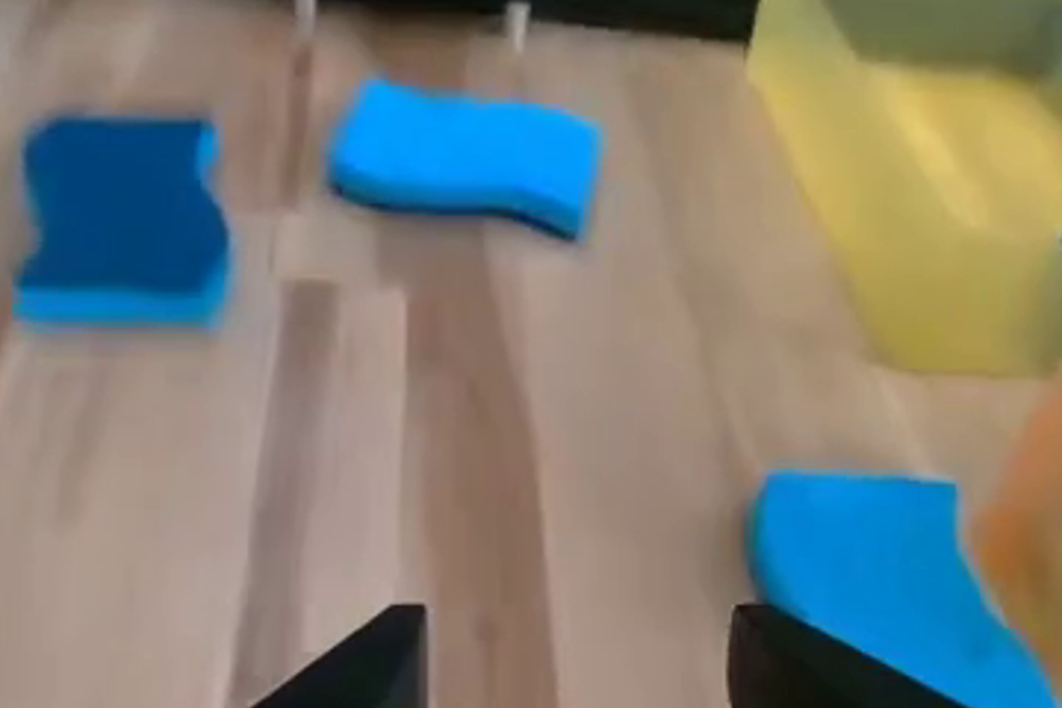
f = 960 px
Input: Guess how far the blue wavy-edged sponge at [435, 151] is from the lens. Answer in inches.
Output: Approx. 15.4 inches.
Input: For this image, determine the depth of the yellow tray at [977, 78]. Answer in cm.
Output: Approx. 53.0 centimetres.
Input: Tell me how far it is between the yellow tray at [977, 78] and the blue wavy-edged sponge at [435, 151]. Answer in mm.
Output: Approx. 336 millimetres.
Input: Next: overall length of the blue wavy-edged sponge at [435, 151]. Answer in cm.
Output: Approx. 10.8 centimetres.
